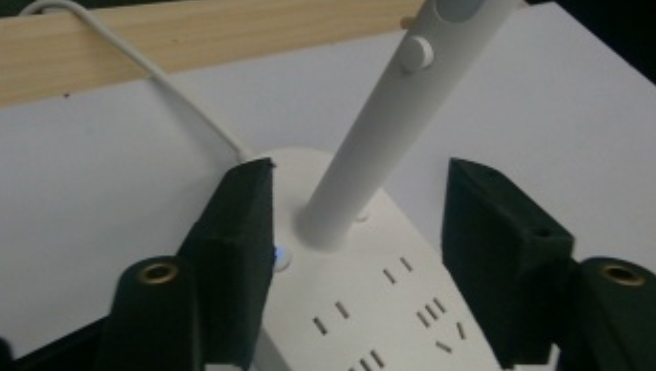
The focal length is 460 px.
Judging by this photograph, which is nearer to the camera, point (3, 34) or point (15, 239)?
point (15, 239)

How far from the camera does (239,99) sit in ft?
0.955

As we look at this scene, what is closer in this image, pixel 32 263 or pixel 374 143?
pixel 374 143

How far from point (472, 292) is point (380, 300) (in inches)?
4.76

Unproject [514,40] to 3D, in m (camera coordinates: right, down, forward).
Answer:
(0.196, -0.152, 0.475)

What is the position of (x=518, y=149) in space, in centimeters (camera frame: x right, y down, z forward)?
(15.3, -2.9, 36.7)

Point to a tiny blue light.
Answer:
(279, 254)

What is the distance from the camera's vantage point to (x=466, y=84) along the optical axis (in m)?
0.394

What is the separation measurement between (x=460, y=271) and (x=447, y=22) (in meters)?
0.067

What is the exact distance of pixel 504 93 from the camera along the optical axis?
408 mm

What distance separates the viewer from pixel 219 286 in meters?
0.073

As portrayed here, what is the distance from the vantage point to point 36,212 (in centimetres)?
20.6

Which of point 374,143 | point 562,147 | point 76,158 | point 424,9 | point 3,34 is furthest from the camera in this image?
point 562,147

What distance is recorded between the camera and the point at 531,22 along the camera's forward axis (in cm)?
51.7

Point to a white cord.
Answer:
(183, 97)

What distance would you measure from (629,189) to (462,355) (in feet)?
0.918

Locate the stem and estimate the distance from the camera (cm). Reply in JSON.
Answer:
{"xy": [388, 114], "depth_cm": 14.7}

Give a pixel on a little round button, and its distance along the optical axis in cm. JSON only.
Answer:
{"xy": [416, 53], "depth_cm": 12.8}

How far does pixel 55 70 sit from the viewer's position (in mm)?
280

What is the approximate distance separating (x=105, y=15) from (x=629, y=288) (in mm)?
355

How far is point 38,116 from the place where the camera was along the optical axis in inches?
9.19
